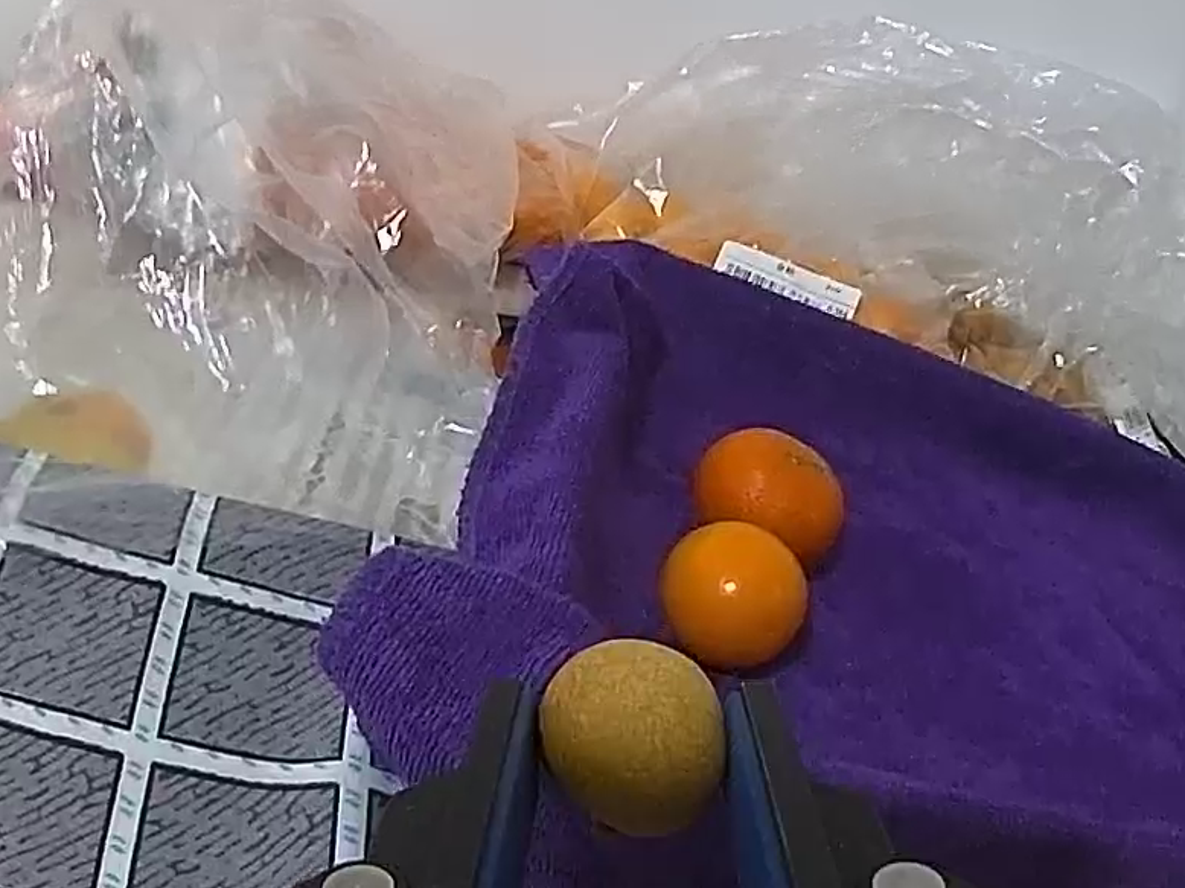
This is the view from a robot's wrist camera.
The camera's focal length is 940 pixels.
Input: If the purple towel at [1025, 634] were slid straight up to the top edge of the photo, would it still be in the left half?
Output: No
Input: To move the purple towel at [1025, 634] off the picture by the shortest route, should it be slid left or right?
Output: Right
